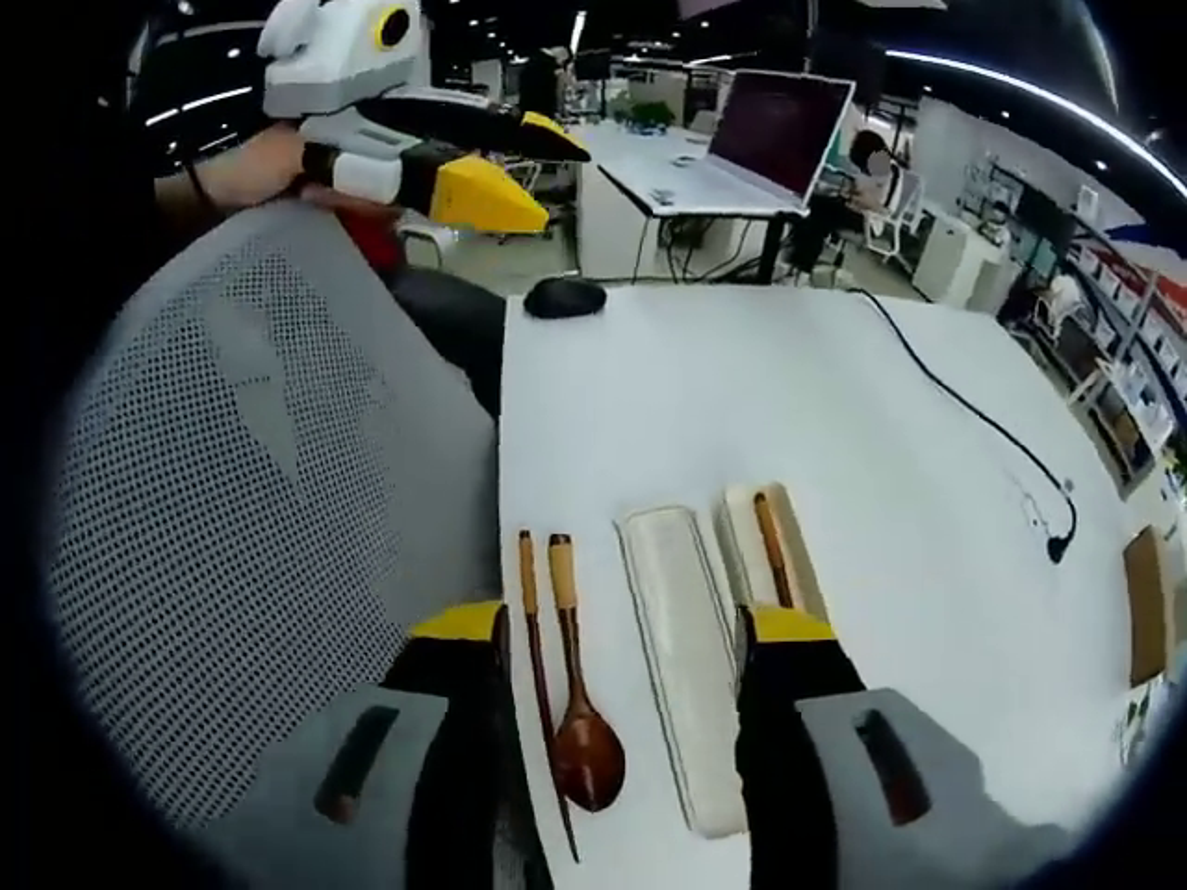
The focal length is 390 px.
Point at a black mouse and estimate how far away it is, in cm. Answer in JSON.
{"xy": [559, 297], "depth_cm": 44.4}
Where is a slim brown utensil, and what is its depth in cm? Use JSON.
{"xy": [590, 759], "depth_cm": 16.1}
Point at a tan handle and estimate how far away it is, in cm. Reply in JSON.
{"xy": [559, 546], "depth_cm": 25.8}
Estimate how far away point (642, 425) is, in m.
0.343
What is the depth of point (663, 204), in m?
0.455
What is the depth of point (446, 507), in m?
0.242
